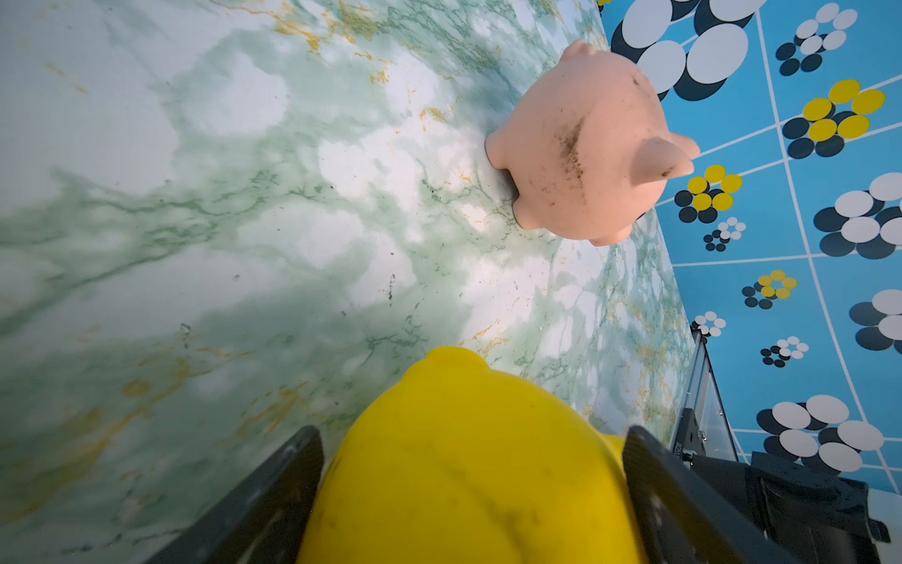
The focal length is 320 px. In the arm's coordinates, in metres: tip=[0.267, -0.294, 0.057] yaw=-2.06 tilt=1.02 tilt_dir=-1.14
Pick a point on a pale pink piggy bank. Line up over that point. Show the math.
Pale pink piggy bank: pixel (590, 153)
Spot straight below the gripper: (378, 422)
Offset right in the image: about 0.084 m
Offset up in the image: about 0.127 m
Image right, in the arm's axes = (cos(yaw), sin(yaw)) = (cos(-2.06), sin(-2.06)) = (-0.470, -0.883)
Image up, in the arm's axes = (-sin(yaw), cos(yaw)) = (0.883, -0.470)
Move = offset right * image right + offset up * image up = 0.084 * (-0.470, -0.883) + 0.127 * (0.883, -0.470) = (0.073, -0.134) m
New position = tip + move = (0.267, -0.294) + (0.073, -0.134) = (0.340, -0.428) m
Distance to move = sqrt(0.073^2 + (-0.134)^2) = 0.153 m
Lined up already (within 0.02 m)? 0.153 >= 0.02, so no
